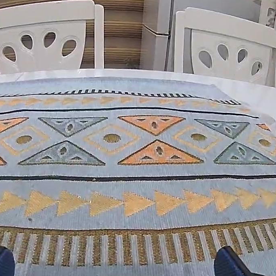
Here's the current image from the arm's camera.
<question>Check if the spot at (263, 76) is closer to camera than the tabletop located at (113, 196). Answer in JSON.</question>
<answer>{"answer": false}</answer>
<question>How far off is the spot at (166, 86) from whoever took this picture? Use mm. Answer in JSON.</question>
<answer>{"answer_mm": 453}</answer>
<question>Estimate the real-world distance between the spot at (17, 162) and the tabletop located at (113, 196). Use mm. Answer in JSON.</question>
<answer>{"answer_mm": 105}</answer>
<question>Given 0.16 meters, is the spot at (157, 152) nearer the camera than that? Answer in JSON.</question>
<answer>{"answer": false}</answer>
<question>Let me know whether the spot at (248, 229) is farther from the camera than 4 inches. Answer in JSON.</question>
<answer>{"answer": true}</answer>
